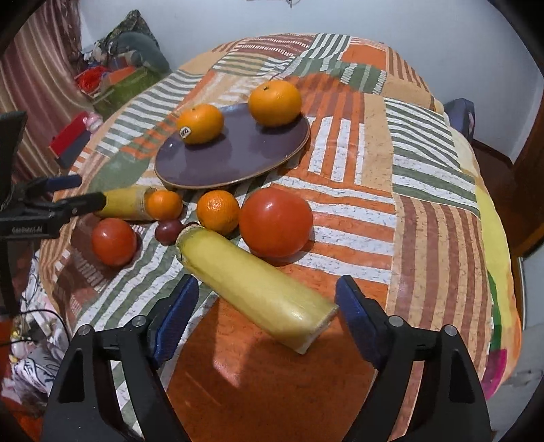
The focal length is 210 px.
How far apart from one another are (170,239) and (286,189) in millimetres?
110

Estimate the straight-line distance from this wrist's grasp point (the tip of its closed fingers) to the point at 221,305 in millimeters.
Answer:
35

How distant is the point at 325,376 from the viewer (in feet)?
0.31

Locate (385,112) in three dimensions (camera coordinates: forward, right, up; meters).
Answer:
(0.240, 0.174, 0.166)

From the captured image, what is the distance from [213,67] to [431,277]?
1.909 feet

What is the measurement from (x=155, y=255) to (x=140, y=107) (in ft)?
1.27

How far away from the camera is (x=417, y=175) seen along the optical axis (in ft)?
0.59

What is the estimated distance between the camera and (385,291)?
12.7 centimetres

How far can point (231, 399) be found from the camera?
0.09 metres

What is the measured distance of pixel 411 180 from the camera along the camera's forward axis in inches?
7.09

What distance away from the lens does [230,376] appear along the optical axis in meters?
0.10

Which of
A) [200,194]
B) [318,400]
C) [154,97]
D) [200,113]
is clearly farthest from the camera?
[154,97]

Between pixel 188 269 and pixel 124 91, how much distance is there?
62.00 inches

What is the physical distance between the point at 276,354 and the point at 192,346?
0.166ft

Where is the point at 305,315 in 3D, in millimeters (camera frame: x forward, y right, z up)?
(98, 20, -45)

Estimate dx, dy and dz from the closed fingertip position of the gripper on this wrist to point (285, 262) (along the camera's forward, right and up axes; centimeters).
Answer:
(2.0, 1.3, 1.0)

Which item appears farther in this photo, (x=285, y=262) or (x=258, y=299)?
(x=285, y=262)

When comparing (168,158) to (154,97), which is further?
(154,97)

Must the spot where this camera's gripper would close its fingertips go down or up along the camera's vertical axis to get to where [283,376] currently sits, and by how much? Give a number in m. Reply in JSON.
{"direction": "down", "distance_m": 0.049}

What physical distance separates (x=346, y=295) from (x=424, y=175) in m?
0.18

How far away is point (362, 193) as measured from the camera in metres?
0.18

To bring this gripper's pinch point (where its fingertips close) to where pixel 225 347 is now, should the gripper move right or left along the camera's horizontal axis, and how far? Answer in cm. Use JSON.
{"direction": "left", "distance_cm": 2.5}

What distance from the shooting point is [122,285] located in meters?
0.14

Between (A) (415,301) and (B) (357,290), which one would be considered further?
(A) (415,301)

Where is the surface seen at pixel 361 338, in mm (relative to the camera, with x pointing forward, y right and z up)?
(72, 40, -47)

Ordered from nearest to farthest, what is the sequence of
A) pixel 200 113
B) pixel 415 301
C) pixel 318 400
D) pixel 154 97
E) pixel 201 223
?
pixel 318 400 < pixel 415 301 < pixel 201 223 < pixel 200 113 < pixel 154 97

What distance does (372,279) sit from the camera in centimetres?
13.4
